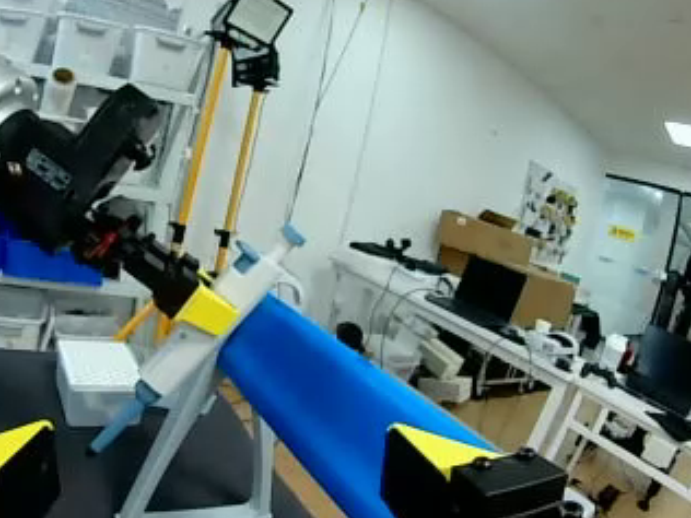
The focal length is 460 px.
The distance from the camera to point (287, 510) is 0.5 m.
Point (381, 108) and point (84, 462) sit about 2.9 m from each other.
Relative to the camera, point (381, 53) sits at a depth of 2.9 m.
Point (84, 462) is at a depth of 0.4 m.
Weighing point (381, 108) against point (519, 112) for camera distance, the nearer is point (381, 108).
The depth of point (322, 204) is 2.9 m.
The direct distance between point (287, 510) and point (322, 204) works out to 2.5 m.
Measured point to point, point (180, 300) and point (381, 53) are 3.0 m apart.
